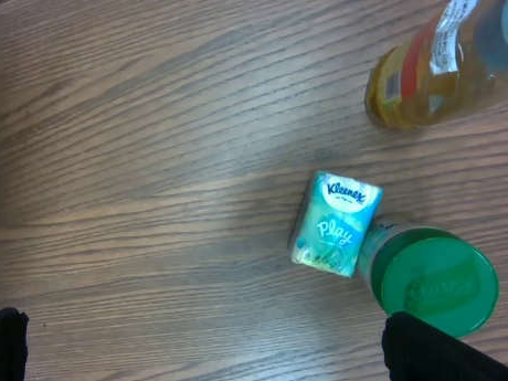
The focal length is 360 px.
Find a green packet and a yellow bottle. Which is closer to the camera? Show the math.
Green packet: pixel (340, 203), depth ≈ 26.9 cm
Yellow bottle: pixel (475, 53), depth ≈ 14.7 cm
Comparison: 14.7 < 26.9
Closer: yellow bottle
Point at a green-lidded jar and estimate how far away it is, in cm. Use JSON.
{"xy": [429, 275], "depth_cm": 21.3}
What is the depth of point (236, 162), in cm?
30.7
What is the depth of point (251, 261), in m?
0.32
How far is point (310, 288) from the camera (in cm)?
31.0
